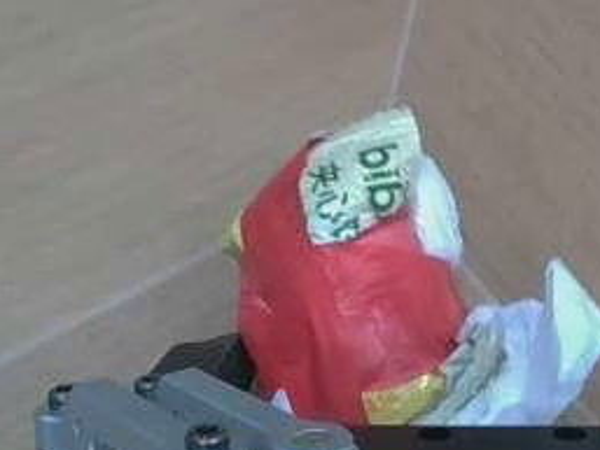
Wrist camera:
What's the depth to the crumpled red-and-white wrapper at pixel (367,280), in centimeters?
16.8 cm
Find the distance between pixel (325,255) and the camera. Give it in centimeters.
16.8 cm
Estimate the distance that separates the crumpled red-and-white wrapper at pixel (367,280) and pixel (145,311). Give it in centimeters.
8.2 cm
